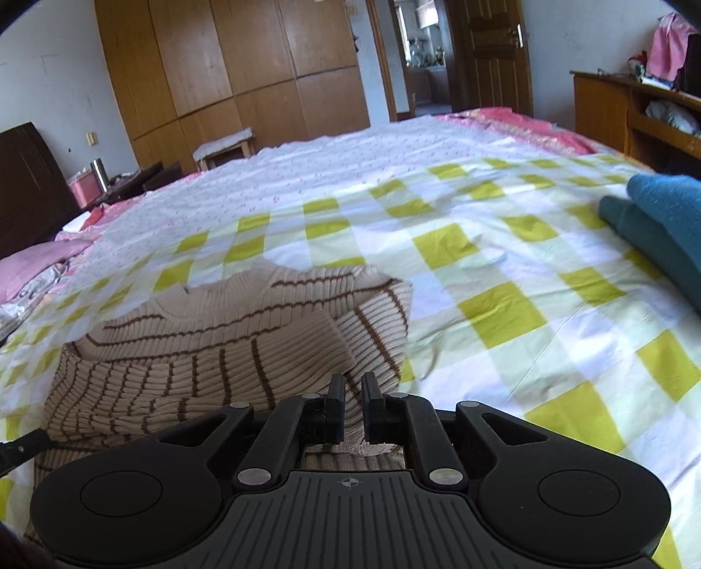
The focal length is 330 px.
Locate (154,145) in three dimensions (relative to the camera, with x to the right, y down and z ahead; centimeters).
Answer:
(-136.4, -109.5, 177.4)

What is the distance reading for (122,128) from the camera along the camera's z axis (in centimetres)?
161.6

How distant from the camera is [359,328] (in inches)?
9.08

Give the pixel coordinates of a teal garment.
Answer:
(656, 227)

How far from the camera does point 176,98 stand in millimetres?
1616

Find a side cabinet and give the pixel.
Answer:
(635, 114)

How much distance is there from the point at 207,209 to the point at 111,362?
17.96 inches

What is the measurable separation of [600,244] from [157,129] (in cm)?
242.1

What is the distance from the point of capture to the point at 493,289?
262mm

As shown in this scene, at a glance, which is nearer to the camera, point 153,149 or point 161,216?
point 161,216

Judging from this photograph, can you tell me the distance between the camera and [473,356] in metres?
0.220

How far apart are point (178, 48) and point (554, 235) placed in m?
2.332

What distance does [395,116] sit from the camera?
2390mm

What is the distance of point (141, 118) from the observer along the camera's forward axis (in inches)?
64.23

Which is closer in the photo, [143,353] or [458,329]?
[458,329]

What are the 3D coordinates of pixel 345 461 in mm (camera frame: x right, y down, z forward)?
(-4, 89, 170)

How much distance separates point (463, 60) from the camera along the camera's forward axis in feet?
7.195

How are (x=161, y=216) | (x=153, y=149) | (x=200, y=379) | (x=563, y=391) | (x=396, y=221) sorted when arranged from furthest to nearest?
(x=153, y=149), (x=161, y=216), (x=396, y=221), (x=200, y=379), (x=563, y=391)

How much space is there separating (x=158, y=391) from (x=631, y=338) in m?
0.376
